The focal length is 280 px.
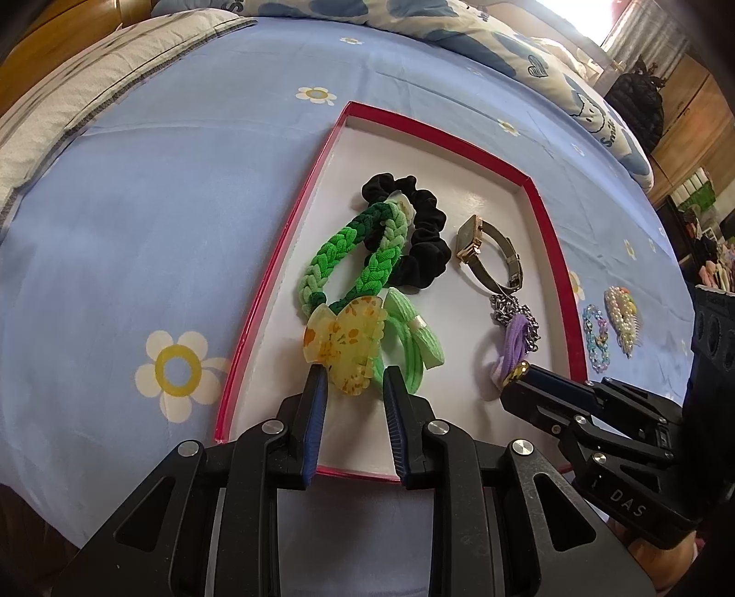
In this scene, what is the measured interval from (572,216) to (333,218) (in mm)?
334

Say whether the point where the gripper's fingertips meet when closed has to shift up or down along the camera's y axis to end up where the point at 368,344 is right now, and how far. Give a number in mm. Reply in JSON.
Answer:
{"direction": "up", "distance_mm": 18}

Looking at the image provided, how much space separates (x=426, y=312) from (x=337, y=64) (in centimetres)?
39.6

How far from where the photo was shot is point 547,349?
0.180m

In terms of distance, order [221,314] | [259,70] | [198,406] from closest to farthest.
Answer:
1. [198,406]
2. [221,314]
3. [259,70]

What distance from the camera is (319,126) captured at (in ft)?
0.747

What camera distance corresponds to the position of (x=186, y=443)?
0.215 ft

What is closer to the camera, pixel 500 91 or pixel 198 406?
pixel 198 406

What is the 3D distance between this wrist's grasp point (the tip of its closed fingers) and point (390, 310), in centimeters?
3.8

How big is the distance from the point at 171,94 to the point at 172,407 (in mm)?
342

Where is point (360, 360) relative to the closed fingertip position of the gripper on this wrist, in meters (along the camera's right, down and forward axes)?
(0.002, -0.012, -0.018)

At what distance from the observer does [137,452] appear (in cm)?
9.2

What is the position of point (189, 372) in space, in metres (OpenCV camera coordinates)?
(-0.079, 0.034, 0.117)

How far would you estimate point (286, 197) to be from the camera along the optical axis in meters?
0.179

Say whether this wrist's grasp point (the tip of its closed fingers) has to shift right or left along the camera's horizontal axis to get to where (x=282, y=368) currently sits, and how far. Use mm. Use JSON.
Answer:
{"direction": "left", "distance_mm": 35}

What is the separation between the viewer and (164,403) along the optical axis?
0.107 metres

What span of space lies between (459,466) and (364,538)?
8.6 cm

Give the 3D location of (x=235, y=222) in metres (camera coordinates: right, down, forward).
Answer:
(-0.075, -0.050, 0.161)

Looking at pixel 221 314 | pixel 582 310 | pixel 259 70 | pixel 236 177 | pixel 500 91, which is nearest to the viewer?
pixel 221 314

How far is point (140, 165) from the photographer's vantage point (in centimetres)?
16.4

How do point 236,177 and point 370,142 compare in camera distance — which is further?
point 370,142

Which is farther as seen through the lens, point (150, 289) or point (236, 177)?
point (236, 177)

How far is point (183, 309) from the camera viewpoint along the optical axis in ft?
0.425

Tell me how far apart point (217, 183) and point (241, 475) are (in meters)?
0.185

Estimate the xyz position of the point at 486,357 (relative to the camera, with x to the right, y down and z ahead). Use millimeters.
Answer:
(83, 34, 164)

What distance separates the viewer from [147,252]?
137mm

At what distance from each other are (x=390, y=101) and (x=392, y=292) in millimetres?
283
